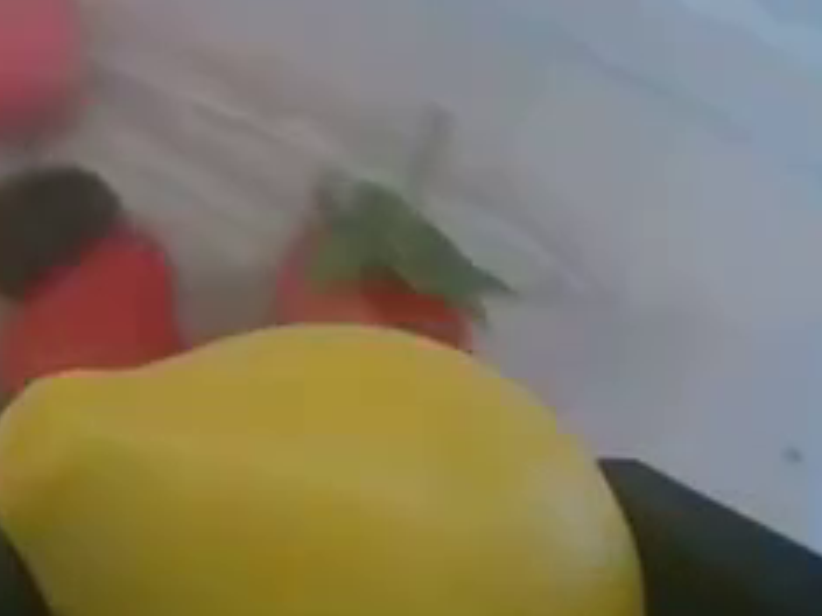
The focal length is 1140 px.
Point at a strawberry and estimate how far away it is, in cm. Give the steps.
Location: (96, 320)
Edge pixels: (2, 324), (173, 288)
Size in pixels = √((173 - 2)² + (324 - 288)²) = 175 px
Physical size ≈ 2.7 cm
Depth = focal length × physical size / size in pixels = 1140 × 2.7 / 175 = 17.6 cm
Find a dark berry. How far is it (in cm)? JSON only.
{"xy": [57, 211], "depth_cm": 17.5}
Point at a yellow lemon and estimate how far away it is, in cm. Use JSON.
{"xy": [313, 523], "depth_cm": 7.9}
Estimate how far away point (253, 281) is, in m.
0.197
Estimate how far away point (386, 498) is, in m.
0.080
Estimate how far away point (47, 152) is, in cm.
19.6
